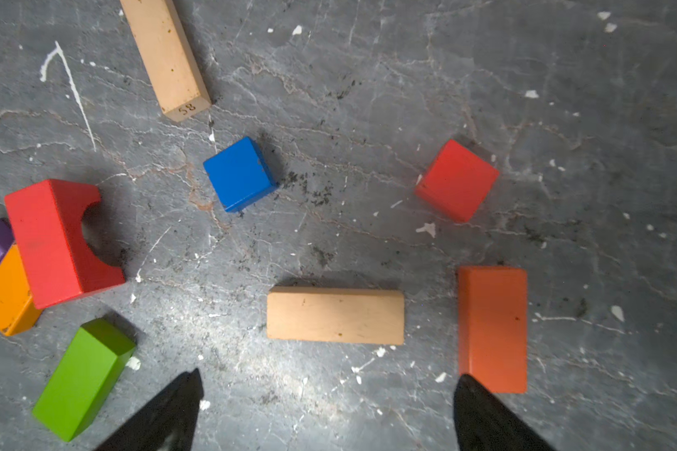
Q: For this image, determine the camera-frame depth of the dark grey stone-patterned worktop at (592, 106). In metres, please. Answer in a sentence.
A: The dark grey stone-patterned worktop at (592, 106) sits 0.153 metres from the camera.
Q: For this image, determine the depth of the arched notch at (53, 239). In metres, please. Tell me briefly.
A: The arched notch at (53, 239) sits 0.149 metres from the camera.
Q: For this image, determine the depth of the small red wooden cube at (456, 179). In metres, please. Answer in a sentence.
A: The small red wooden cube at (456, 179) sits 0.145 metres from the camera.
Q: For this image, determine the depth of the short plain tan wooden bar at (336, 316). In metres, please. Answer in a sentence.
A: The short plain tan wooden bar at (336, 316) sits 0.151 metres from the camera.
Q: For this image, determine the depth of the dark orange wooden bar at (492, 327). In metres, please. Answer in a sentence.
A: The dark orange wooden bar at (492, 327) sits 0.145 metres from the camera.
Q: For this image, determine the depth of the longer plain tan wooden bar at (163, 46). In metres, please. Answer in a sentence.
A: The longer plain tan wooden bar at (163, 46) sits 0.158 metres from the camera.
